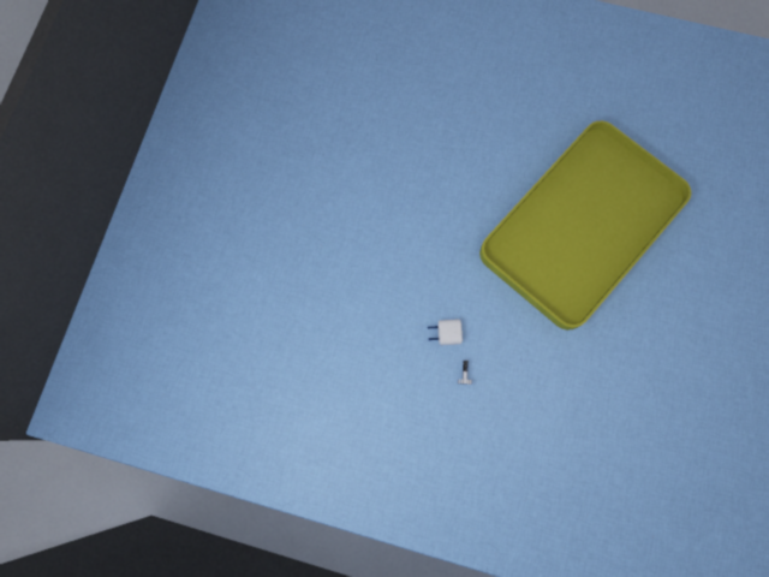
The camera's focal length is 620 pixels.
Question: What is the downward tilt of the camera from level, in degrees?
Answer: 77°

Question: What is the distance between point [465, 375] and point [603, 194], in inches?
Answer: 15.7 in

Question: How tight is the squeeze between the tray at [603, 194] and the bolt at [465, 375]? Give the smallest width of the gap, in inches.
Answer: 5.6 in

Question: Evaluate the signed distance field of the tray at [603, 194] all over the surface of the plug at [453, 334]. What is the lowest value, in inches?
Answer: 4.0 in

